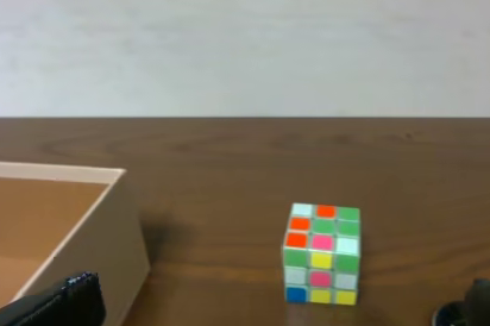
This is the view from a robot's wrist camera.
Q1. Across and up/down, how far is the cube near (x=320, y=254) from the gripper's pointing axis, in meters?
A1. Move 0.029 meters to the right and 0.098 meters down.

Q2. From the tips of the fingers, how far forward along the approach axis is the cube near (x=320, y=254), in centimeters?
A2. Still 14.9 centimeters.

